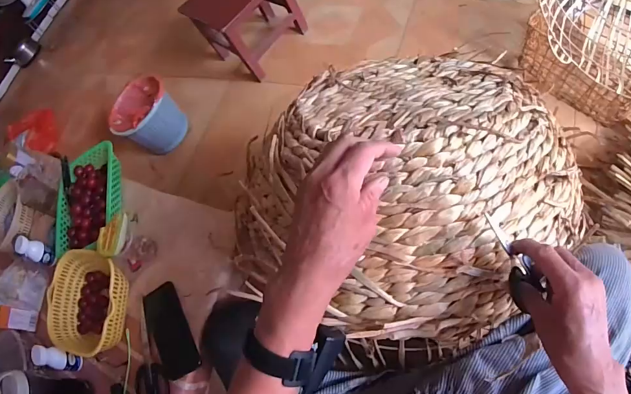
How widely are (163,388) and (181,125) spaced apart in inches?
37.39

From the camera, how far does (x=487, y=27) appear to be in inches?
44.21

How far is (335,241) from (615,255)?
0.390 m

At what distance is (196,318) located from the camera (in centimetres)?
61.4

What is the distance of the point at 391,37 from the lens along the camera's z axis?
1.282 metres

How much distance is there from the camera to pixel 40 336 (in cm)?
72.7

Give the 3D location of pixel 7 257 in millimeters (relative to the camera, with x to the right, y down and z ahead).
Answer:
(-882, 173, 873)

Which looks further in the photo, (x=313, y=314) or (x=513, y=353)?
(x=513, y=353)

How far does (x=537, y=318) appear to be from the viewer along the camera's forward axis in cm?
32.8

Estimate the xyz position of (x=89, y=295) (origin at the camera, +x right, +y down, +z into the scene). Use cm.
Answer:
(-45.5, 19.8, 68.8)

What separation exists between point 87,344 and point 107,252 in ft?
0.743

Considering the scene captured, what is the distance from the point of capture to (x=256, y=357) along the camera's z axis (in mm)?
334

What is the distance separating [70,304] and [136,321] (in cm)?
17.4

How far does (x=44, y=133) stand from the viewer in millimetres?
1699

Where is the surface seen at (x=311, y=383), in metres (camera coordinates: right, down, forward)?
(-0.005, 0.190, 0.373)

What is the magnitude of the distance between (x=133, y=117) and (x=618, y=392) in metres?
1.403

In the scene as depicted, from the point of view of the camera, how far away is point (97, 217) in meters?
0.742

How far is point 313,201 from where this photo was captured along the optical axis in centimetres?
34.3

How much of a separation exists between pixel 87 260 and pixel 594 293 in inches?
32.83
